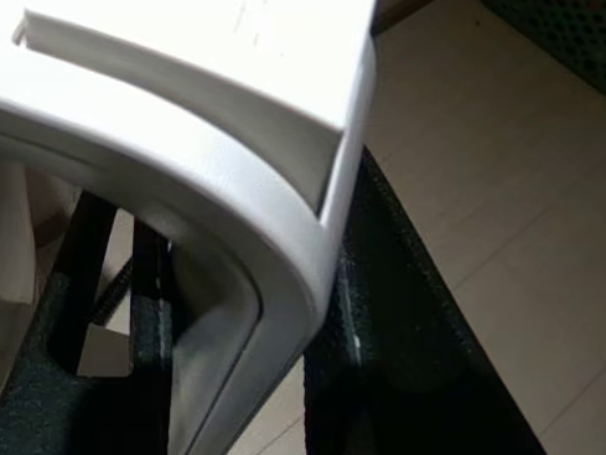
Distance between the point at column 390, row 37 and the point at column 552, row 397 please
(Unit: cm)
Close to 58.7 cm.
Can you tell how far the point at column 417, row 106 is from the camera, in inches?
51.0 in, roughly.
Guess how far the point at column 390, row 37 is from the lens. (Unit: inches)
I'd say 52.1 in.
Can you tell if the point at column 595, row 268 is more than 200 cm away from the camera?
no
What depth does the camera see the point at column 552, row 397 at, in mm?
Maybe 1144 mm.
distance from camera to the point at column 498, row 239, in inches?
That's 48.4 in.
